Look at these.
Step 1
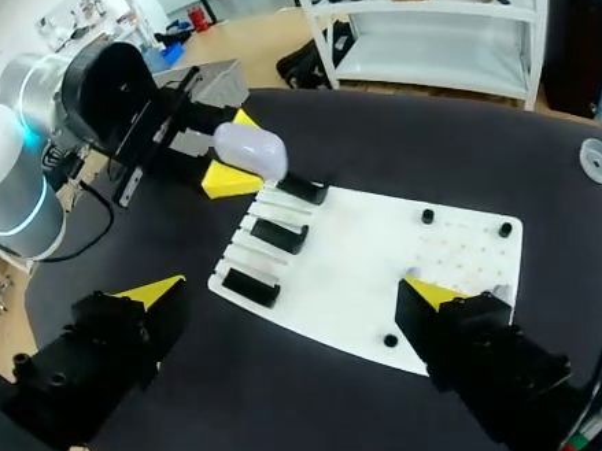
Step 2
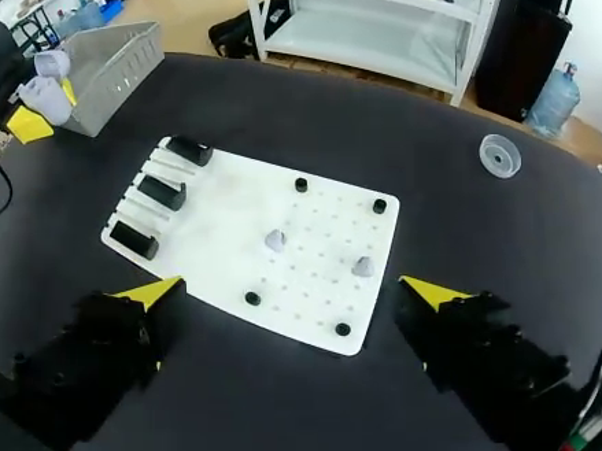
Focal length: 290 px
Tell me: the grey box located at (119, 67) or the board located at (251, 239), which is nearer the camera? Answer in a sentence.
Comparing the grey box located at (119, 67) and the board located at (251, 239), the smaller distance from the camera belongs to the board.

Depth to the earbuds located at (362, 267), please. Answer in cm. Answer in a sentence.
The scene depth at the earbuds located at (362, 267) is 24.7 cm.

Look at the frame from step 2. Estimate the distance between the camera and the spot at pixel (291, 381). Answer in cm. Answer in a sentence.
The spot at pixel (291, 381) has a depth from the camera of 22.4 cm.

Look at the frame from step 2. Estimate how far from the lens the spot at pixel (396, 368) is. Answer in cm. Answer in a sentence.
The camera sees the spot at pixel (396, 368) at a depth of 22.2 cm.

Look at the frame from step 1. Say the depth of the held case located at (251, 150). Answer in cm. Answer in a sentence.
The held case located at (251, 150) appears at a camera distance of 17.6 cm.

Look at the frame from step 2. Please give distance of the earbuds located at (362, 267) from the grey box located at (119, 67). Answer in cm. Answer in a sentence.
The direct distance between the earbuds located at (362, 267) and the grey box located at (119, 67) works out to 45.5 cm.

